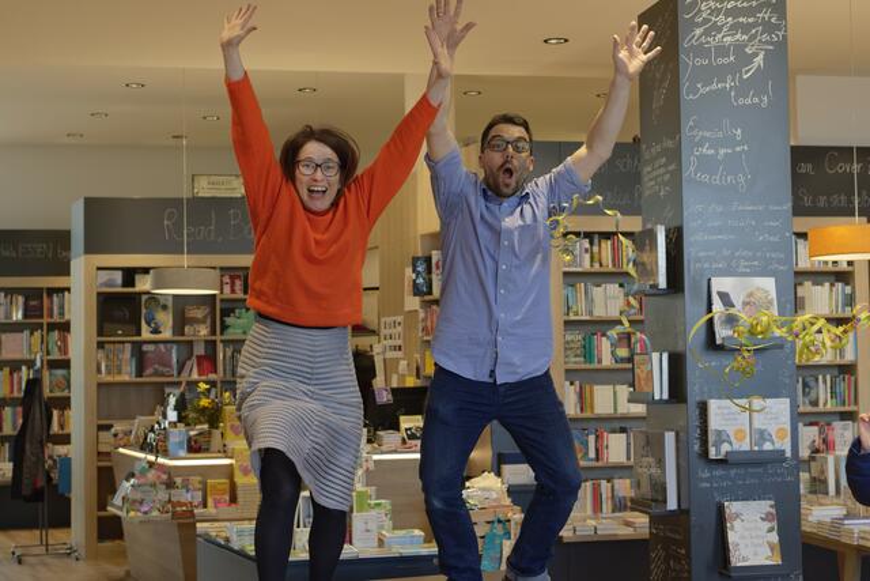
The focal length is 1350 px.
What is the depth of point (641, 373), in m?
6.121
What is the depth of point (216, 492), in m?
8.492
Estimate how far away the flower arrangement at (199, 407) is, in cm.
959.4
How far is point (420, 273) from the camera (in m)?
10.273
